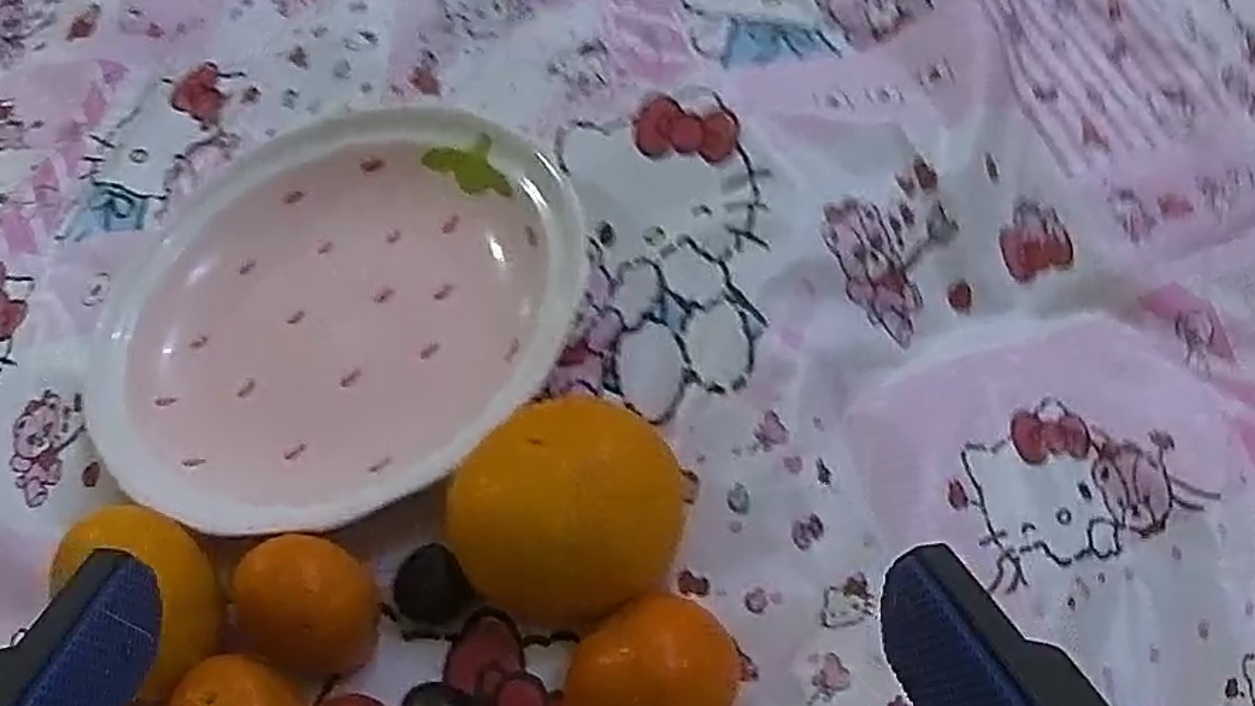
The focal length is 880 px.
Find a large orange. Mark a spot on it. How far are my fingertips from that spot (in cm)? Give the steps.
Where the fingertips would meet: pixel (530, 549), depth ≈ 12.9 cm
Large orange: pixel (569, 499), depth ≈ 21.4 cm
Forward = object depth - fingertip depth = 21.4 - 12.9 = 8.5 cm
Right of the fingertips ≈ 1.0 cm
Down from the fingertips ≈ 1.1 cm
Straight-line distance = √(forward² + right² + down²) = √(8.5² + 1.0² + 1.1²) = 8.6 cm
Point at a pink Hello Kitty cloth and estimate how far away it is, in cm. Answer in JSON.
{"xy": [1081, 166], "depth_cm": 27.1}
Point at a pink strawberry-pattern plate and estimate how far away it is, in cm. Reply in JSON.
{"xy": [341, 314], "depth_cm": 33.8}
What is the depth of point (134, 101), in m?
0.459
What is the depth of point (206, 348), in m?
0.340
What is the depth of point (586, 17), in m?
0.404
